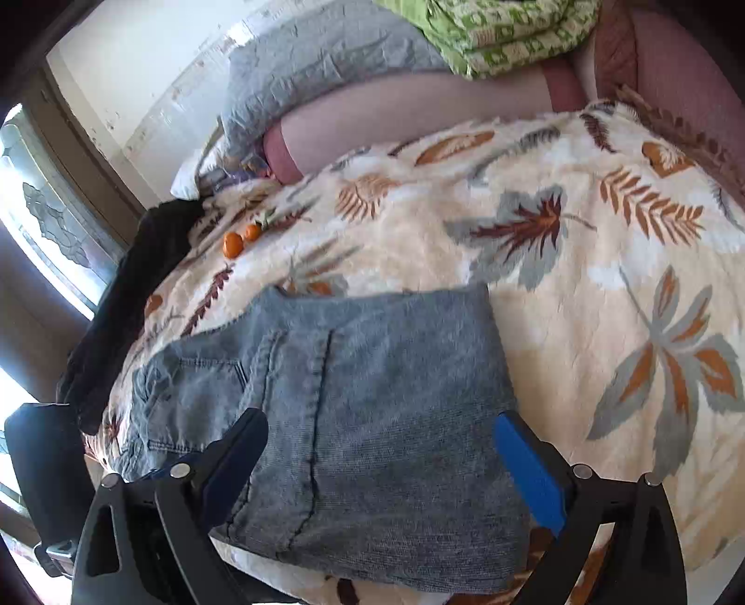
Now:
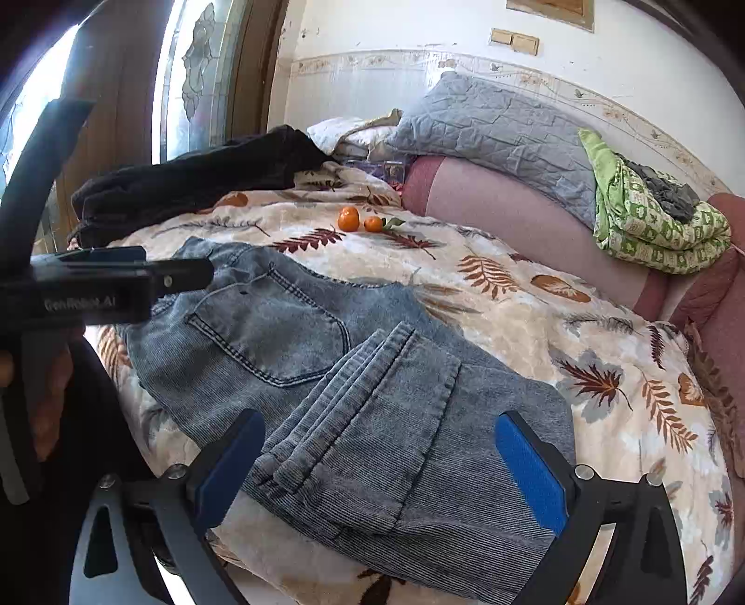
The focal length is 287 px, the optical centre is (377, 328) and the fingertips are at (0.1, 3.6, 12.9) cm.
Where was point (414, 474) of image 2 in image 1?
[309, 483]
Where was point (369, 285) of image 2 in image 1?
[253, 304]
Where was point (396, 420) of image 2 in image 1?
[282, 438]
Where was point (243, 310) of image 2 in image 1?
[171, 413]
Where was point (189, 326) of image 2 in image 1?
[151, 450]
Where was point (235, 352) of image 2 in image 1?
[181, 448]
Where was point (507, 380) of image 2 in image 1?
[380, 322]
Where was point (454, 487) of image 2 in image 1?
[346, 481]
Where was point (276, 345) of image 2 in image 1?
[202, 422]
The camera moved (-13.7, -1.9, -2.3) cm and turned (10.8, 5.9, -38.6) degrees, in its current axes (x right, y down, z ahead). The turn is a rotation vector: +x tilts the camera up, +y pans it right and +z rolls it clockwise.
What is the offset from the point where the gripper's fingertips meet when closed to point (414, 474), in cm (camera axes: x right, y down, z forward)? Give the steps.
In image 1: (309, 483)
Lens distortion: too large to triangulate
Estimated depth ≈ 15.4 cm
Right of the camera ≈ 2.2 cm
Down from the camera ≈ 8.8 cm
Offset = (right, down, depth) - fingertips = (2.2, 8.8, 15.4) - (0.1, 3.6, 12.9) = (2.1, 5.2, 2.5) cm
Is that point where the fingertips would close? no
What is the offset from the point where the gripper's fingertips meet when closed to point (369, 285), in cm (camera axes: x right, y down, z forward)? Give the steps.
In image 1: (253, 304)
Lens distortion: small
Corrected for the turn = (253, 304) rotated by (-10.8, -5.9, 38.6) degrees = (248, 271)
Disparity in x = 248 - 369 = -121 px
Pixels from centre = 248 - 377 = -129 px
Depth = (focal length × move right - pixels from centre × move ahead) / disparity = (287 × (-13.7) - (-129) × (-2.3)) / (-121) = (-3931.9 - 296.7) / (-121) = -4228.6 / (-121) = 34.9 cm
Right of the camera = (x - centre x) × depth / focal length = (369 - 377) × 34.9 / 287 = -1.0 cm
Down from the camera = (y - centre y) × depth / focal length = (285 - 328) × 34.9 / 287 = -5.2 cm
Offset = (right, down, depth) - fingertips = (-1.0, -5.2, 34.9) - (0.1, 3.6, 12.9) = (-1.1, -8.8, 22.0) cm
Is that point where the fingertips would close? no
